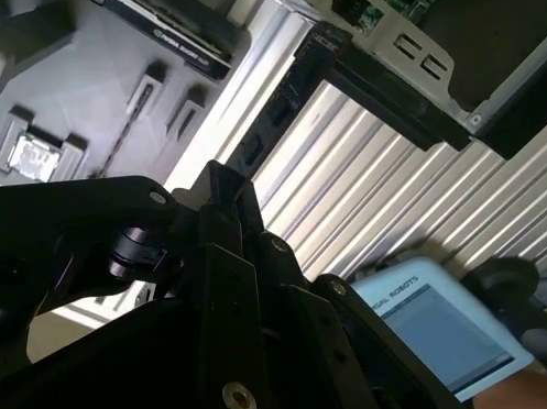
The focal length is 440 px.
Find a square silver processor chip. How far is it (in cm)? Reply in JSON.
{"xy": [35, 158], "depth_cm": 35.3}
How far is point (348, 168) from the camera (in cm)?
38.3
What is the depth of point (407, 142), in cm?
37.1
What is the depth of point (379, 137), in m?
0.37
